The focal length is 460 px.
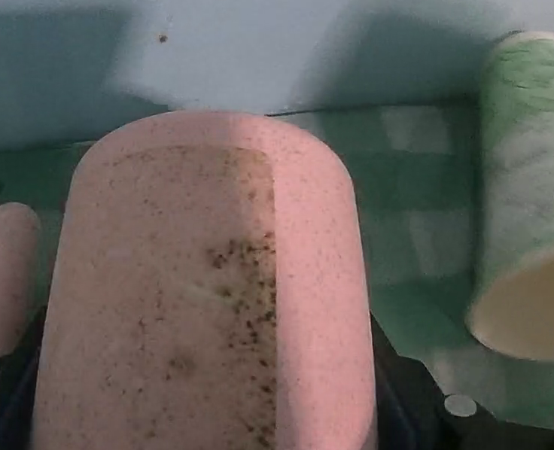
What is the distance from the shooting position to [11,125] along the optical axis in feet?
0.52

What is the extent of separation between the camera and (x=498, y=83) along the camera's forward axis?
182mm

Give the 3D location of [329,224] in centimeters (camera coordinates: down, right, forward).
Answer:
(0.0, 1.0, 9.1)

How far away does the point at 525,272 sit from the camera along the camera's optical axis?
0.12 metres

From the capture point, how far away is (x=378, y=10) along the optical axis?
0.532ft

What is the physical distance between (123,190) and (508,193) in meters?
0.12

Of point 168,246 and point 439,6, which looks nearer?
point 168,246

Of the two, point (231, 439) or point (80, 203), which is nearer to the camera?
point (231, 439)

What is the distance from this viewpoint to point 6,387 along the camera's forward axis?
0.07 m

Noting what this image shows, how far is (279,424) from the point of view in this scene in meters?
0.07

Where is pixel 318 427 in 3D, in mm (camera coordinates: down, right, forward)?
(33, 8, 71)

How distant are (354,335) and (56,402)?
0.184ft

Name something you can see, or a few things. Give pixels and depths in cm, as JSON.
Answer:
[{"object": "pink mug", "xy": [197, 361], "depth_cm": 7.1}]

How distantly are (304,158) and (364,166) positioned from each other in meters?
0.11

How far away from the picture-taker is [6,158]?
0.541 feet

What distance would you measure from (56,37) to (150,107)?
5.2 cm

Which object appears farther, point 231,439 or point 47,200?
point 47,200

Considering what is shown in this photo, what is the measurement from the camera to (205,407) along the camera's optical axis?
67 mm
